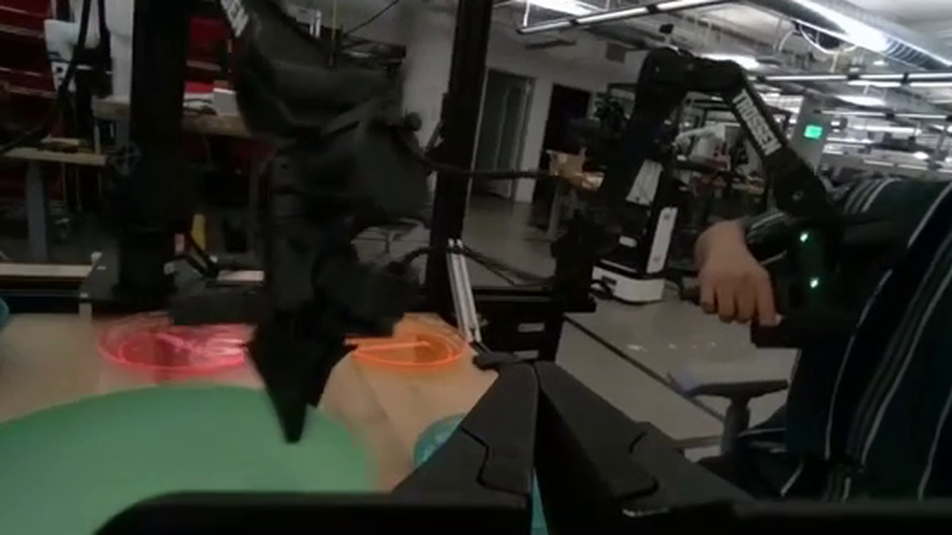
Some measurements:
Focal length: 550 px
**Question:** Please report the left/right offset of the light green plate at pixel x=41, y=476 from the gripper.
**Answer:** 28.5 cm left

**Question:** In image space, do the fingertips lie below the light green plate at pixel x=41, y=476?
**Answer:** no

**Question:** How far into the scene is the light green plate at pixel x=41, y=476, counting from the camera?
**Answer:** 33.2 cm

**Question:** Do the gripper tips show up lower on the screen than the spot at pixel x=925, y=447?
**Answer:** no

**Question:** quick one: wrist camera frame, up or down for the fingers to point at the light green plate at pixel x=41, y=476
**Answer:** down

